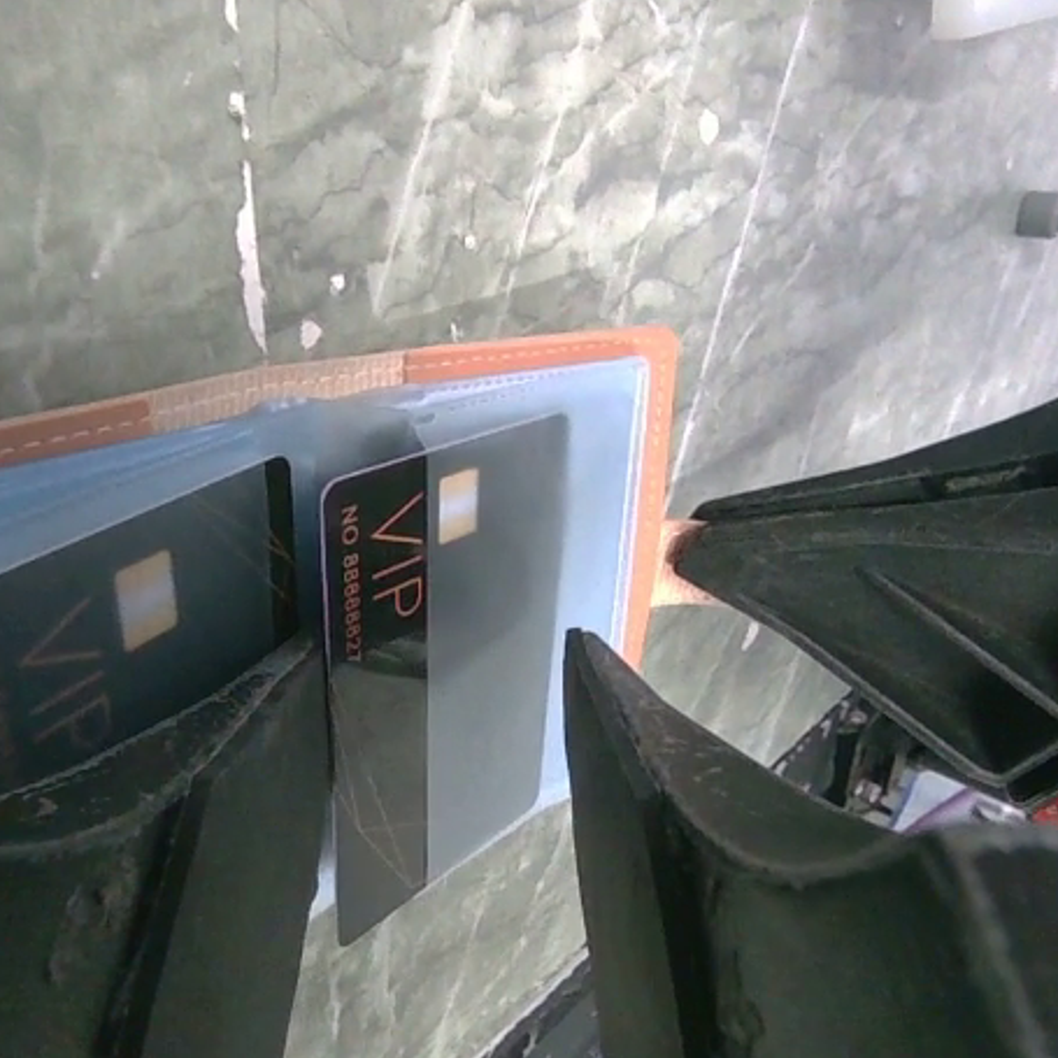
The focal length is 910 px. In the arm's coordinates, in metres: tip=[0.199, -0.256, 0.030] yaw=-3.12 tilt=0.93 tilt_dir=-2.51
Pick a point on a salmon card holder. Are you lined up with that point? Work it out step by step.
Salmon card holder: at (535, 354)
Spot straight below the gripper: (493, 653)
Gap right in the picture ≈ 0.034 m
Gap up in the picture ≈ 0.041 m
Picture right, in the arm's axes = (cos(yaw), sin(yaw)) = (cos(-3.12), sin(-3.12)) = (-1.000, -0.022)
Picture up, in the arm's axes = (-sin(yaw), cos(yaw)) = (0.022, -1.000)
Move = gap right · picture right + gap up · picture up = 0.034 · (-1.000, -0.022) + 0.041 · (0.022, -1.000) = (-0.033, -0.042) m
Target = tip + move = (0.199, -0.256) + (-0.033, -0.042) = (0.166, -0.298) m
Distance to move = √((-0.033)² + (-0.042)²) = 0.053 m
Lined up (within 0.02 m)? 0.053 ≥ 0.02, so no
